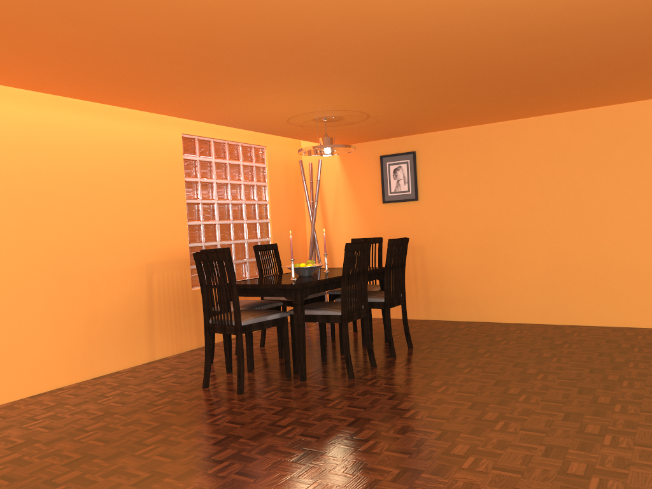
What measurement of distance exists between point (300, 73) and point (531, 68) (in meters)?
1.29

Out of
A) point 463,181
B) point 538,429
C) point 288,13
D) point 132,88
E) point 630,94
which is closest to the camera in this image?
point 288,13

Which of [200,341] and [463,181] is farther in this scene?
[463,181]

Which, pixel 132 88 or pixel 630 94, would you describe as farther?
pixel 630 94

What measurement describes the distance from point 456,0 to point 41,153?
8.67ft

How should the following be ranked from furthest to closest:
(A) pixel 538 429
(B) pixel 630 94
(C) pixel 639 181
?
(C) pixel 639 181 → (B) pixel 630 94 → (A) pixel 538 429

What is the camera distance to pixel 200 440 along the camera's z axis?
8.09 ft

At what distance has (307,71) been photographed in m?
2.94

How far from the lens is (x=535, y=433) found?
232 cm

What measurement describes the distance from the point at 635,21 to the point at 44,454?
3163 mm

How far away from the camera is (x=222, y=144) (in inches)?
192

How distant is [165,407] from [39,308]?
3.64 feet

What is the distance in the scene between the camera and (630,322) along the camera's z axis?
14.3 ft

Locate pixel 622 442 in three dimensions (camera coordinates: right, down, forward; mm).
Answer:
(1144, 763, 2180)

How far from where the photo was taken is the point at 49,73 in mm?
2717

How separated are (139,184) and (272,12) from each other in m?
2.32

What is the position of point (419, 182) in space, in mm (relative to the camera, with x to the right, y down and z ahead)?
(865, -572, 5203)

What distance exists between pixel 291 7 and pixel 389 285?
2173 millimetres

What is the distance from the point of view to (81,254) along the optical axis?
145 inches

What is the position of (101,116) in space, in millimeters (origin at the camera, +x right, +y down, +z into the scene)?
(-1529, -870, 3847)

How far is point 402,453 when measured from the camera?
2193mm

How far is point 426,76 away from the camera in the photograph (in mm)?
3168

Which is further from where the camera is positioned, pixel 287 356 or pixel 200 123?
pixel 200 123
